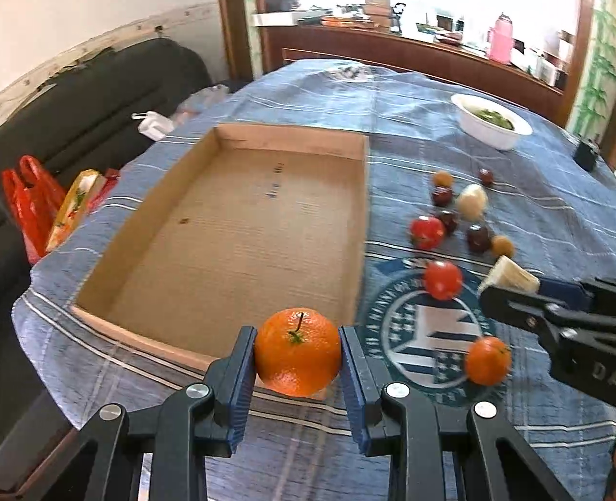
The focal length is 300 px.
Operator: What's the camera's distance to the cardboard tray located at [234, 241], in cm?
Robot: 27.0
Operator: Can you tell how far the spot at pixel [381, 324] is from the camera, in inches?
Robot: 8.6
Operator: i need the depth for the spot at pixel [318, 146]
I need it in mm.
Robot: 368
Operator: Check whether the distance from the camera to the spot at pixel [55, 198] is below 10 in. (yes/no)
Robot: No
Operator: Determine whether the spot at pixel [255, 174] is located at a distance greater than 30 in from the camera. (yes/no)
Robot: No
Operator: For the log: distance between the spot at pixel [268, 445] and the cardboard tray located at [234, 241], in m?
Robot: 0.180
